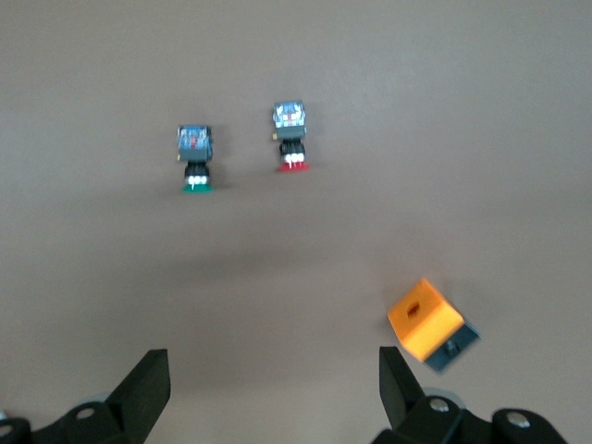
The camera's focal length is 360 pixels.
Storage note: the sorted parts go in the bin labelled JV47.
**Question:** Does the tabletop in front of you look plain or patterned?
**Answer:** Plain

**Question:** Give the depth of the red button located at 293,140 relative to the camera. Use a full sentence.
**Answer:** Relative to the camera, the red button located at 293,140 sits at a depth of 42.0 cm.

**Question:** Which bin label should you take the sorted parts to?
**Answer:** The sorted parts should go to the bin labelled JV47.

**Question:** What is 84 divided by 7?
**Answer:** 12

**Question:** I'd like the distance from the camera to the orange block located at 426,321. Use a full sentence.
**Answer:** Relative to the camera, the orange block located at 426,321 sits at a depth of 41.6 cm.

**Question:** Depth of the green button located at 196,157 from the viewer? Use a full sentence.
**Answer:** The image puts the green button located at 196,157 at a depth of 41.9 cm.

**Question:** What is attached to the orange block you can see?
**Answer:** A dark grey-blue piece is attached to the orange block.

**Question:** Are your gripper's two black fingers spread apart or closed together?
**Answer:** Spread apart

